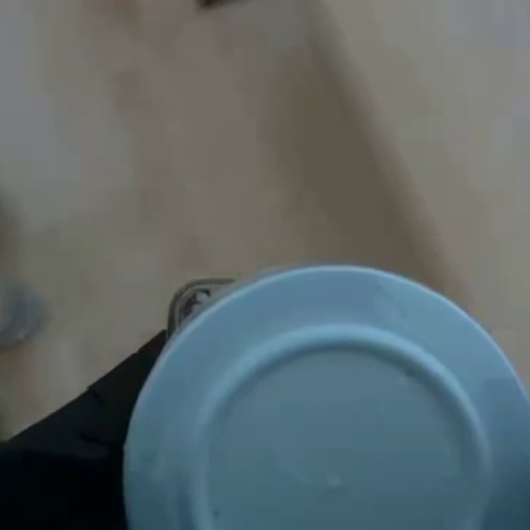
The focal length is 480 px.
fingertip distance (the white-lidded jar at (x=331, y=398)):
5.3 centimeters
